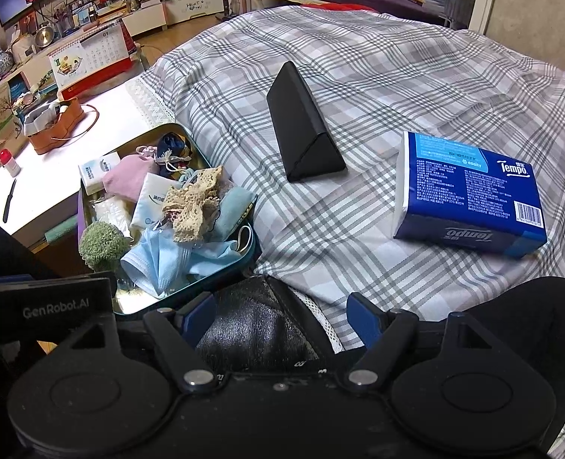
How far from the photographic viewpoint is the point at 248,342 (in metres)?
0.231

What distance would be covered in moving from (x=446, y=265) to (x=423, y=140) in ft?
0.388

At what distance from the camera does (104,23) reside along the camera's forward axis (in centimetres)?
153.0

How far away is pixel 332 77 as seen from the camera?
42.6cm

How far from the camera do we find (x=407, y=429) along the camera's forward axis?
0.039m

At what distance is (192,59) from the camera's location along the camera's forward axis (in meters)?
0.524

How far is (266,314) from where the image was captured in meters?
0.244

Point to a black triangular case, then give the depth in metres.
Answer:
(302,131), 0.276 metres

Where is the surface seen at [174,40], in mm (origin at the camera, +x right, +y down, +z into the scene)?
(-852, -1489, 1732)

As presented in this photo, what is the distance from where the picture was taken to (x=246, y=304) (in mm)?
254

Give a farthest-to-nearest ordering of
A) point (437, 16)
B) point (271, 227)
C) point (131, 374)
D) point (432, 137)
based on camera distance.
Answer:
point (437, 16)
point (271, 227)
point (432, 137)
point (131, 374)

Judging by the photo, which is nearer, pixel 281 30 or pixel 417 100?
pixel 417 100

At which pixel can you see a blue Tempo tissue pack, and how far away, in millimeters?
(471, 184), 202 millimeters

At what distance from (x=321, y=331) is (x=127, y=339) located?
0.645 ft

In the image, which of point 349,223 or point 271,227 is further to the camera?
point 271,227

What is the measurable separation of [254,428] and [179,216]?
276 mm

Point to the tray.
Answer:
(185,131)

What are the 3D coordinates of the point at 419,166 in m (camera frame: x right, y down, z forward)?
(0.118, -0.054, 0.217)

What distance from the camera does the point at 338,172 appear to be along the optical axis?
0.297 metres

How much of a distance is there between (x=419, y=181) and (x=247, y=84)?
33.1 cm
